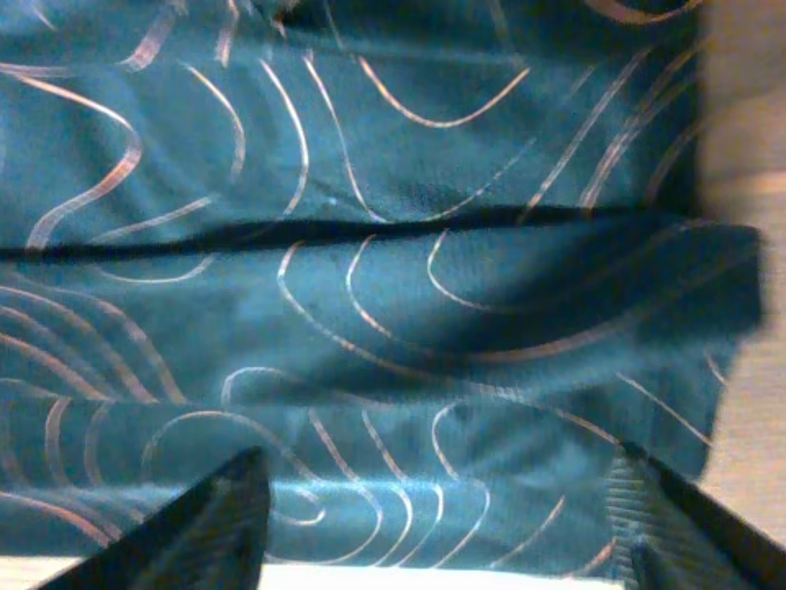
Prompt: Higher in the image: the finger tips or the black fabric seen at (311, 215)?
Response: The black fabric seen at (311, 215)

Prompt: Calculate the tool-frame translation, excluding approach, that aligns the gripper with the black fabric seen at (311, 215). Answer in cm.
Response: left 3.4 and up 3.0

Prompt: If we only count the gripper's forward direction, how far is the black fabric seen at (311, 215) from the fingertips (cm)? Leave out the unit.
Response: 6.7

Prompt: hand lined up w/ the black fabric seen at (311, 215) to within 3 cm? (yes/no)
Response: No

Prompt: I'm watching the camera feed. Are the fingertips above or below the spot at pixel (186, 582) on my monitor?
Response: Above

